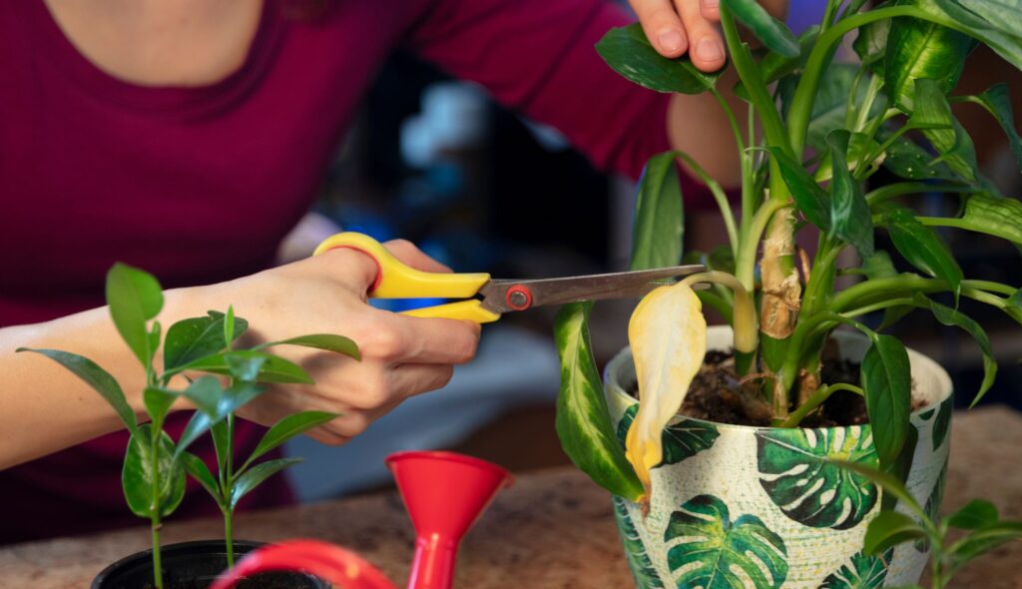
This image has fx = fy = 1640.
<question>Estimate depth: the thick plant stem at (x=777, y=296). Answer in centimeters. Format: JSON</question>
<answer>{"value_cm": 69.4}</answer>
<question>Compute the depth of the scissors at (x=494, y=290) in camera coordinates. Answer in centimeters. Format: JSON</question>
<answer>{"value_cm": 71.6}</answer>
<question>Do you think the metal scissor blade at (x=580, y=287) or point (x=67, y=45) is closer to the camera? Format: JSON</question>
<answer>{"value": "metal scissor blade at (x=580, y=287)"}</answer>
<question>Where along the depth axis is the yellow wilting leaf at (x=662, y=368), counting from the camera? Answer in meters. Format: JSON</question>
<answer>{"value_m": 0.628}</answer>
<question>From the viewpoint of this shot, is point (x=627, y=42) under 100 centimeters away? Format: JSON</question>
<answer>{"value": true}</answer>
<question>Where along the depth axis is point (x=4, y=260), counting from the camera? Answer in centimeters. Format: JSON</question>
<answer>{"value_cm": 91.8}</answer>
